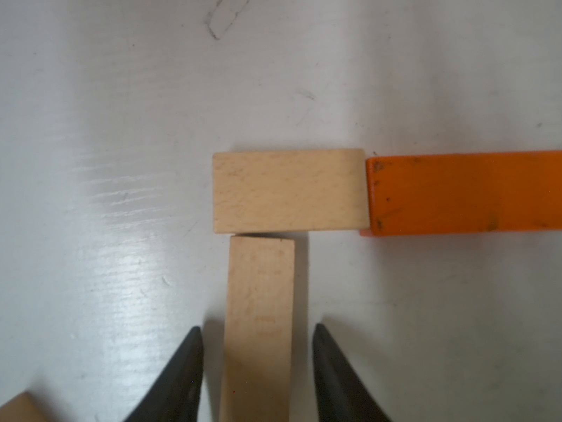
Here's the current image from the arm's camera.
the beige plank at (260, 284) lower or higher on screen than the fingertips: higher
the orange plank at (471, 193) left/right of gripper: right
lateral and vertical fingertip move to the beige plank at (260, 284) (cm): 0.3 to the right, 2.4 up
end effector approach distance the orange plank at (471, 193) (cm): 2.1
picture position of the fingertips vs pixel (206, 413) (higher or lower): higher
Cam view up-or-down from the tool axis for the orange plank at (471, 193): up
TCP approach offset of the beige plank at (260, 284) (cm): 0.6
